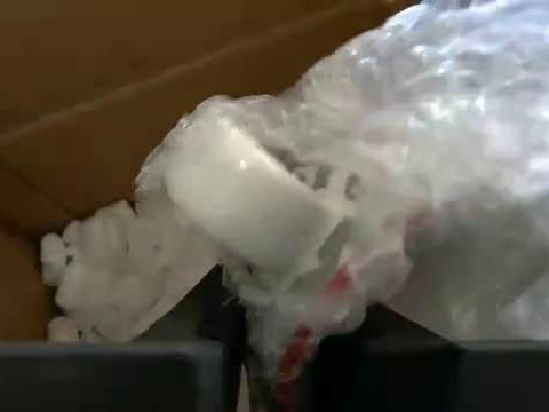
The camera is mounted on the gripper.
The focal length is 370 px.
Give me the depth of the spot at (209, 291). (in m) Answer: ~0.075 meters
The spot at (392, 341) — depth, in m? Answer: ~0.059 meters
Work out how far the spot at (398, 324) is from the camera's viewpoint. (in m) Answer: ~0.066 meters
